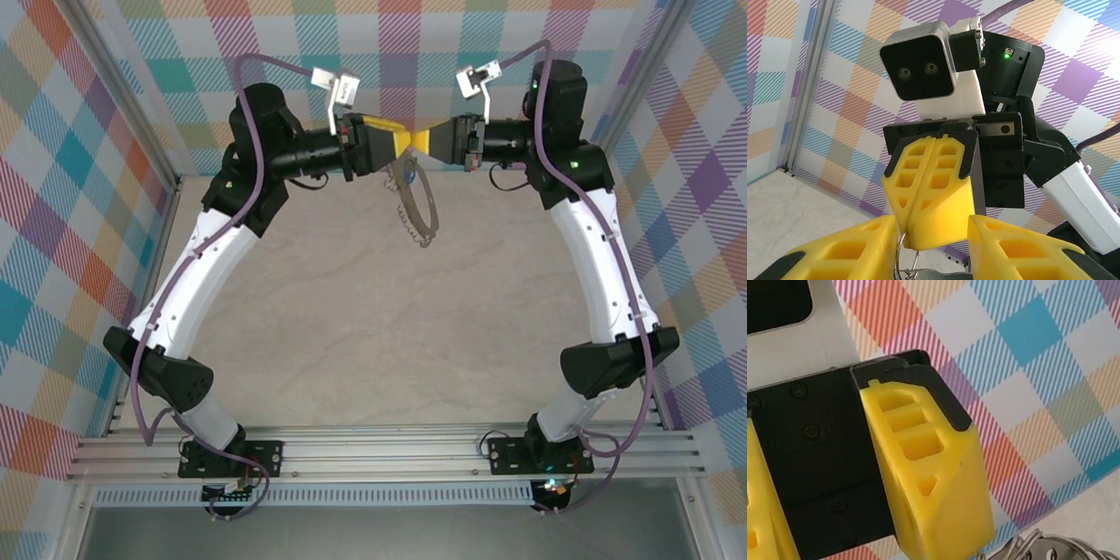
Is pixel (1081,395) at less than 120 cm from the camera? (Y/N)
=> Y
Can you tell if pixel (1030,338) is closer to the camera than pixel (807,557)? (Y/N)
=> N
Please report the distance between the lens and pixel (966,527). Use cm.
=> 10.5
i need the depth for pixel (927,488)
Use cm.
=> 10.3
How far is pixel (903,480) from me, looking through this camera, in cm?
=> 10.2
What's the depth to pixel (833,376), in cm?
=> 15.4
